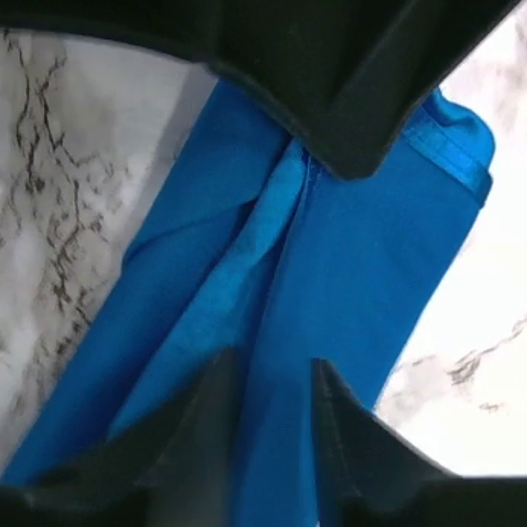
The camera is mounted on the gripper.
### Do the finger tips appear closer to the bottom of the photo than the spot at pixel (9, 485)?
no

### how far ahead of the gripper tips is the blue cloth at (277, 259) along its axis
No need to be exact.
3 centimetres

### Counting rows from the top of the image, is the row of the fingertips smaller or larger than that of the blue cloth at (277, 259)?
larger

